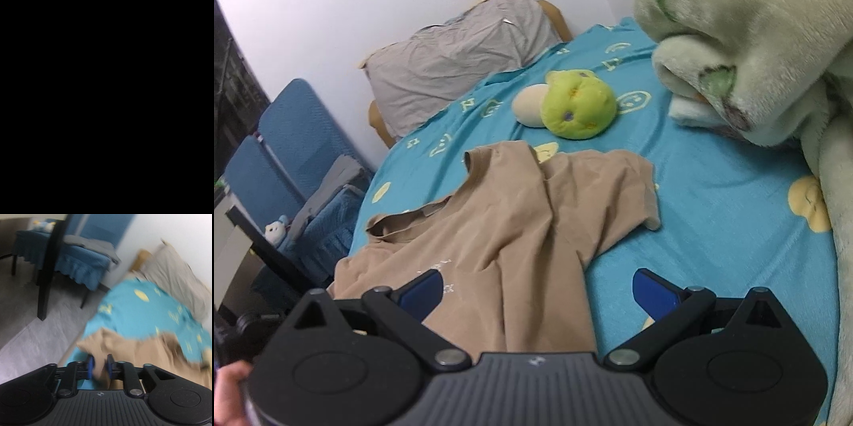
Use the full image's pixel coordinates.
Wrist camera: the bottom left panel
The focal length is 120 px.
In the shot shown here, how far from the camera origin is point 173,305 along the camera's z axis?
636 millimetres

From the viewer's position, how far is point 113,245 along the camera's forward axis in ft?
2.89

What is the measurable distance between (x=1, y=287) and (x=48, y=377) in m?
1.05

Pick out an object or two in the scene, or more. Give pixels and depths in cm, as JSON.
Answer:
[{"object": "tan T-shirt", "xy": [140, 351], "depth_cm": 22.1}, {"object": "dark table leg", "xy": [47, 276], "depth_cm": 49.9}]

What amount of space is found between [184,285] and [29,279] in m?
1.25

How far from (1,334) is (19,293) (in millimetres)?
377

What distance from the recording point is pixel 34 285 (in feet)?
2.80

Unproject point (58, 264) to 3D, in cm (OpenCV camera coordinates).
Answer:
(-30.8, -37.1, 70.7)

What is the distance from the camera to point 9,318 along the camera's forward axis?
571 millimetres

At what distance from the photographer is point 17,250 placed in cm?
66.0

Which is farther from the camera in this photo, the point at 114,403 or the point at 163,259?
the point at 163,259

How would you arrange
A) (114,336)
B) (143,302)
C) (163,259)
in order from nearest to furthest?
(114,336)
(143,302)
(163,259)

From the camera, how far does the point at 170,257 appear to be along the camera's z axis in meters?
0.68

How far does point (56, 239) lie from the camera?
14.79 inches

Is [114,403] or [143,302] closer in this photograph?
[114,403]

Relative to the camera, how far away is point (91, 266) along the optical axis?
69.2 cm

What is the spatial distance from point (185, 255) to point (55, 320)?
113.2 cm

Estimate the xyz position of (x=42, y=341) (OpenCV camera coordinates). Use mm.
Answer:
(-342, 115, 588)
